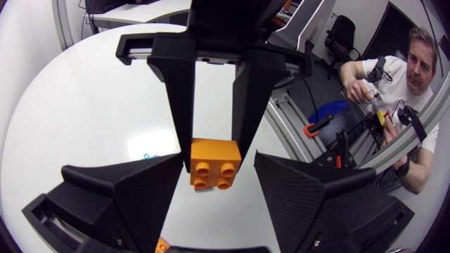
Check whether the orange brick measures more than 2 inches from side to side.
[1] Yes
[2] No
2

